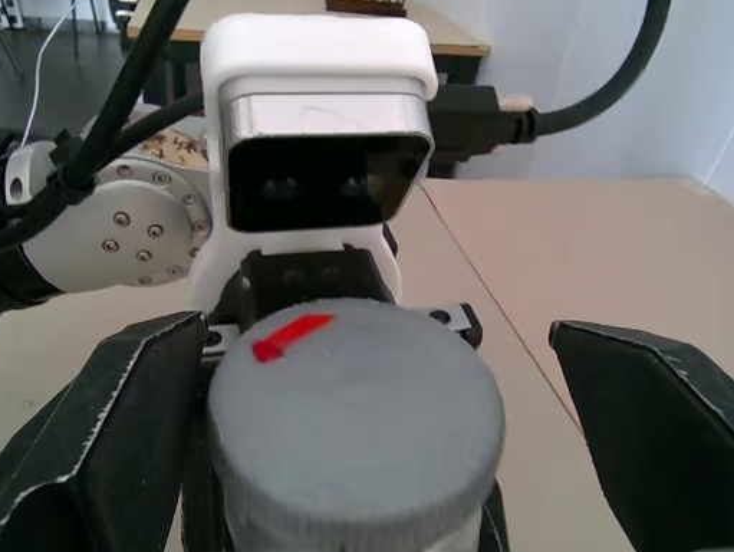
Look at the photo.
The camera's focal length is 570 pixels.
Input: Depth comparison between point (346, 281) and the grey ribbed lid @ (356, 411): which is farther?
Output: Point (346, 281) is the farther one.
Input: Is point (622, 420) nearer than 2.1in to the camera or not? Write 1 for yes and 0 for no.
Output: 0
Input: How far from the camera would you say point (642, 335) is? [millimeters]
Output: It's about 85mm away.
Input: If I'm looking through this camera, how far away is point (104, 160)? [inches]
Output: The camera is 5in from point (104, 160).
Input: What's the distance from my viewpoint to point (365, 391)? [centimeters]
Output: Point (365, 391) sits about 9cm away.
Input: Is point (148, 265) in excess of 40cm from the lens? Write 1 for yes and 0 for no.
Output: 0
